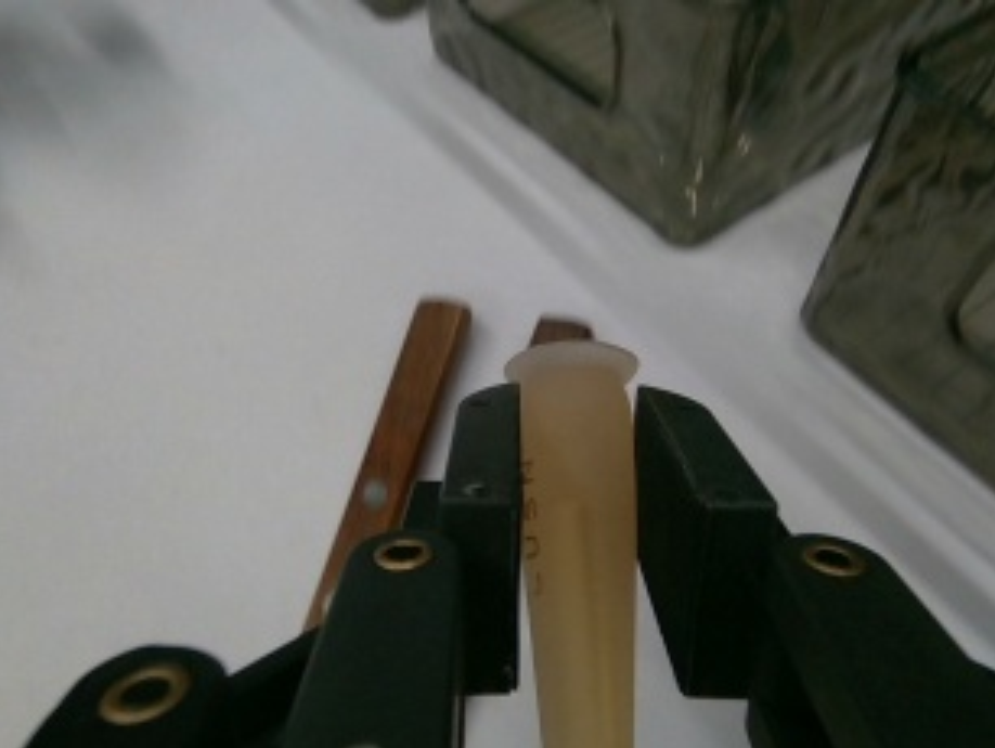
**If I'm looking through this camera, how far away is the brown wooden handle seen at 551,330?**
19.7 cm

